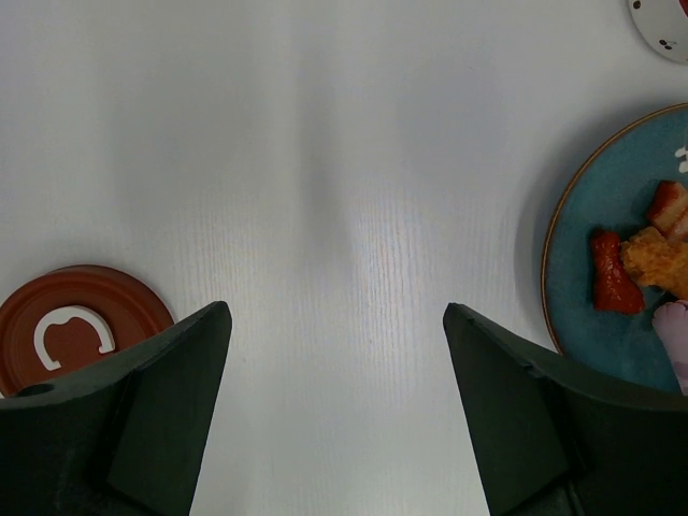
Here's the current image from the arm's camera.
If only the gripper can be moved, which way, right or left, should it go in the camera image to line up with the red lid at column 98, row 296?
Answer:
left
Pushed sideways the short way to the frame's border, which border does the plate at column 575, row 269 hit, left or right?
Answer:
right
